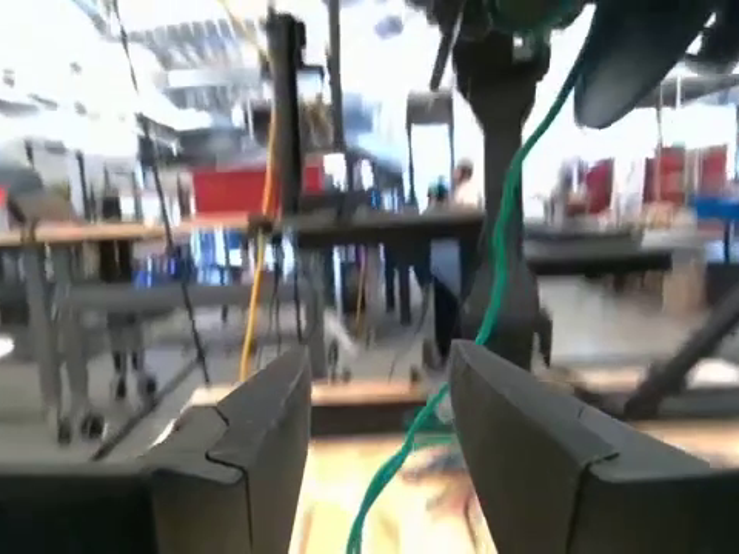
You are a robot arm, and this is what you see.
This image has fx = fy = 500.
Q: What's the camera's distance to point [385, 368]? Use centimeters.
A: 297.1
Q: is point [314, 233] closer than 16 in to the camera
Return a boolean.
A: False
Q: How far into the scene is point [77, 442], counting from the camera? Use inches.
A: 84.5
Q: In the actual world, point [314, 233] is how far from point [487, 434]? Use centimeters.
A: 84.4
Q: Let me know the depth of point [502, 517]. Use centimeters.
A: 8.1
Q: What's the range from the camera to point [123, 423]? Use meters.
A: 2.343
